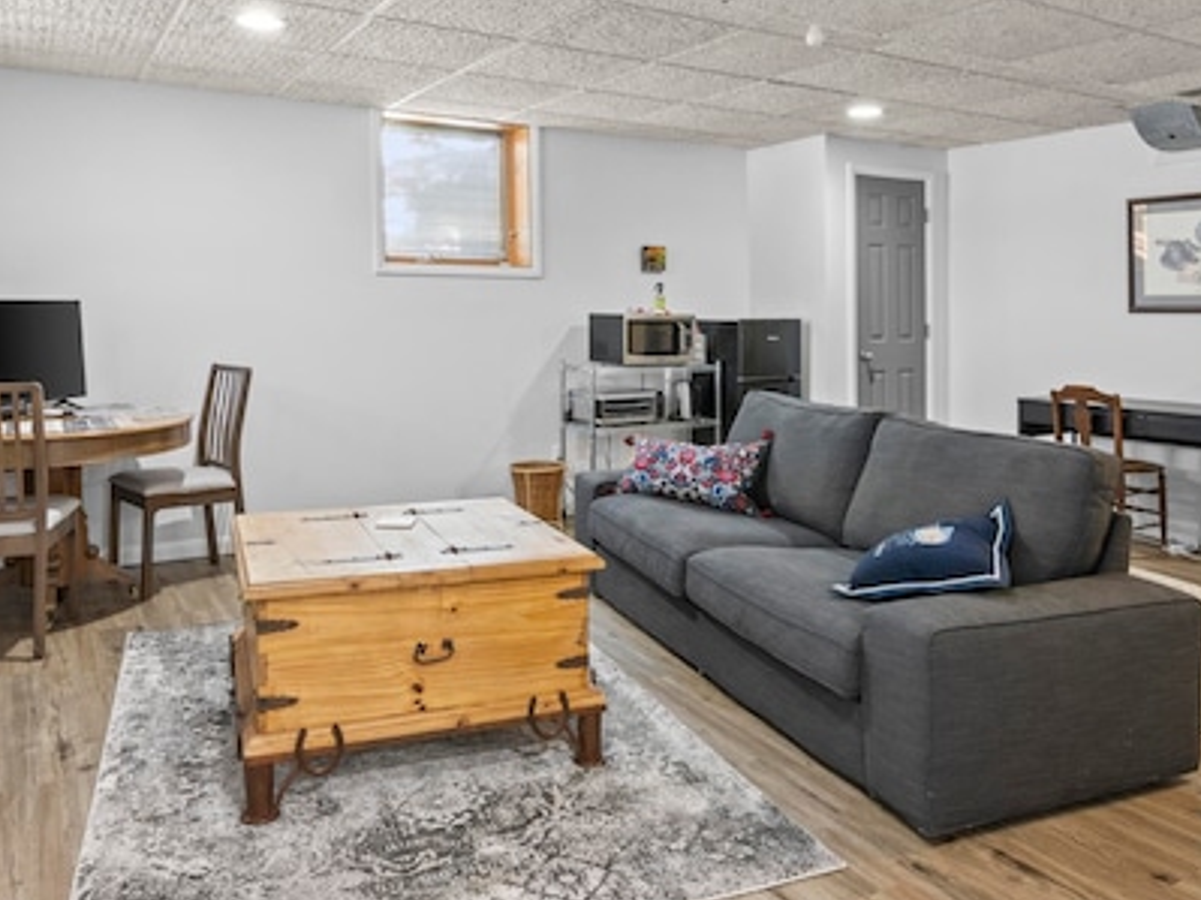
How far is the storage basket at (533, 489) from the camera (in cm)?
567.2
